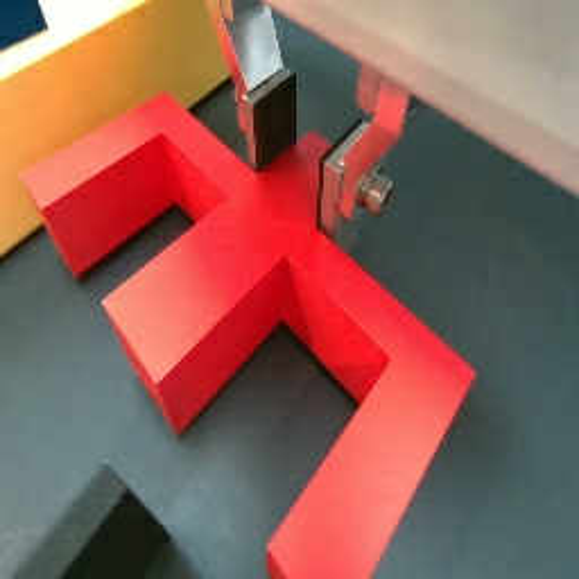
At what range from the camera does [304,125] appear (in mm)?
213

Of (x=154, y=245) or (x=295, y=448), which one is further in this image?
(x=154, y=245)

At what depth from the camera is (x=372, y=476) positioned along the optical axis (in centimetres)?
9.3

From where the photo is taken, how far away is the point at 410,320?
0.385 ft

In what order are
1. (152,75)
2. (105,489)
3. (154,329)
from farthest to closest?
(152,75) → (154,329) → (105,489)

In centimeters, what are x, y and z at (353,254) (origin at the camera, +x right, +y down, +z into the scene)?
(3.4, -1.2, 16.8)

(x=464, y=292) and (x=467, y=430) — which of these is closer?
(x=467, y=430)

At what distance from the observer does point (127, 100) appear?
17.5cm

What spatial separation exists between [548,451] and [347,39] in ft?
0.427

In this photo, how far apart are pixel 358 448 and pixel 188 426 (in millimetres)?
63

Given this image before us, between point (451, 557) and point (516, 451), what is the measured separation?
0.134 feet

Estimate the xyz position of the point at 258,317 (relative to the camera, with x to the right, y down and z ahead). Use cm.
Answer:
(-0.9, 0.8, 13.1)

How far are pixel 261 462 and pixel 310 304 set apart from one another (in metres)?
0.046

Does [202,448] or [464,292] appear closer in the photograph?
[202,448]

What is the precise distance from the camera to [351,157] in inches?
4.50

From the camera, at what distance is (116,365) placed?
0.137m

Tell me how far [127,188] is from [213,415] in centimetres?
8.7

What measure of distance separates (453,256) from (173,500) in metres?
0.145

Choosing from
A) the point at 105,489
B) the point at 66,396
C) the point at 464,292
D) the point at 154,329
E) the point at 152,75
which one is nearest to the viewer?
the point at 105,489

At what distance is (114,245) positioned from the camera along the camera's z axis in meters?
0.162

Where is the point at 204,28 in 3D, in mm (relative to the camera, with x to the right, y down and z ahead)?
(-44, -109, 195)

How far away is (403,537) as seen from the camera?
0.114 meters

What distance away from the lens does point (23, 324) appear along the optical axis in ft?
0.469
